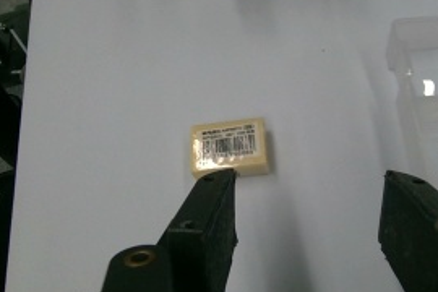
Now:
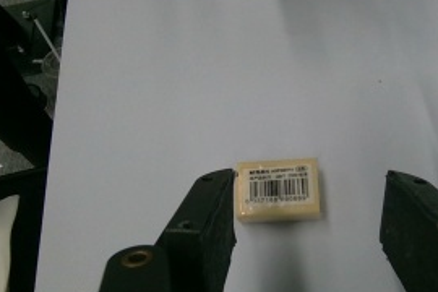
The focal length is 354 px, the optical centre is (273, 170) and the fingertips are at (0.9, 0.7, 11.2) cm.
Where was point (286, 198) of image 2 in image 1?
[235, 153]
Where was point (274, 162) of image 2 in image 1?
[224, 123]
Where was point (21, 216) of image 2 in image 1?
out of view
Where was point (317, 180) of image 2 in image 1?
[263, 136]
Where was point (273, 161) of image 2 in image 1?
[223, 122]
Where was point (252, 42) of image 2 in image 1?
[207, 24]
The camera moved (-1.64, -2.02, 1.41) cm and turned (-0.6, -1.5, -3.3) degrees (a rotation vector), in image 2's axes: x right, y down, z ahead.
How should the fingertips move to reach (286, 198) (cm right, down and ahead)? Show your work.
In image 1: (235, 153)
Lens distortion: small
Corrected for the turn = (235, 153) rotated by (0.6, 1.5, 3.3) degrees = (245, 147)
Shift in y = 147 - 198 = -51 px
Pixels from centre = 147 - 170 = -23 px
Depth = (focal length * move down - pixels from centre * move ahead) / shift = (354 * (-2.02) - (-23) * 1.41) / (-51) = (-715.08 - (-32.43)) / (-51) = -682.65 / (-51) = 13.4 cm
Right of the camera = (x - centre x) * depth / focal length = (286 - 273) * 13.4 / 354 = 0.5 cm
Down from the camera = (y - centre y) * depth / focal length = (198 - 170) * 13.4 / 354 = 1.1 cm
From the fingertips = (right, down, depth) - fingertips = (0.5, 1.1, 13.4) - (0.9, 0.7, 11.2) = (-0.4, 0.4, 2.2) cm
Between the fingers? no
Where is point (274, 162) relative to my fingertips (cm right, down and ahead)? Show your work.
In image 1: (224, 123)
Lens distortion: small
Corrected for the turn = (224, 123) rotated by (0.6, 1.5, 3.3) degrees = (236, 117)
Shift in y = 117 - 162 = -45 px
Pixels from centre = 117 - 170 = -53 px
Depth = (focal length * move down - pixels from centre * move ahead) / shift = (354 * (-2.02) - (-53) * 1.41) / (-45) = (-715.08 - (-74.73)) / (-45) = -640.35 / (-45) = 14.2 cm
Right of the camera = (x - centre x) * depth / focal length = (274 - 273) * 14.2 / 354 = 0.0 cm
Down from the camera = (y - centre y) * depth / focal length = (162 - 170) * 14.2 / 354 = -0.3 cm
From the fingertips = (right, down, depth) - fingertips = (0.0, -0.3, 14.2) - (0.9, 0.7, 11.2) = (-0.9, -1.0, 3.0) cm
Between the fingers? no
